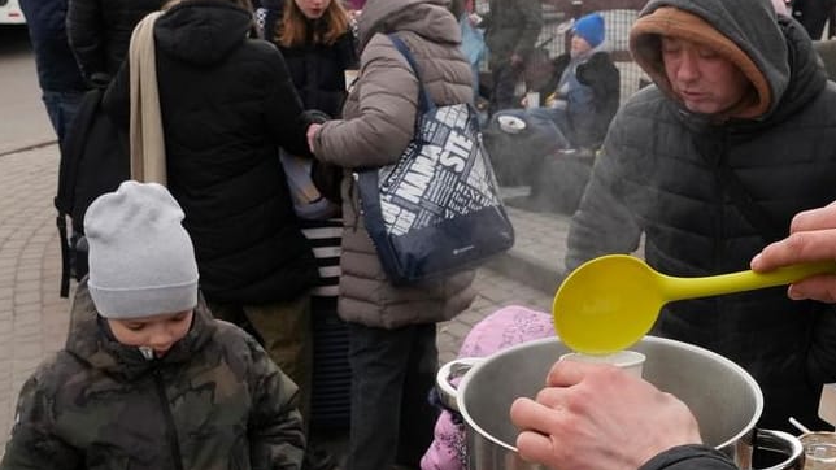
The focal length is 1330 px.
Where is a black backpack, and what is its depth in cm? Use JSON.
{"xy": [88, 172], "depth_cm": 288.9}
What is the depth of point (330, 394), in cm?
332.4
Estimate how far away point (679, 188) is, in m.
2.285
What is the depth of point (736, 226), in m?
2.235
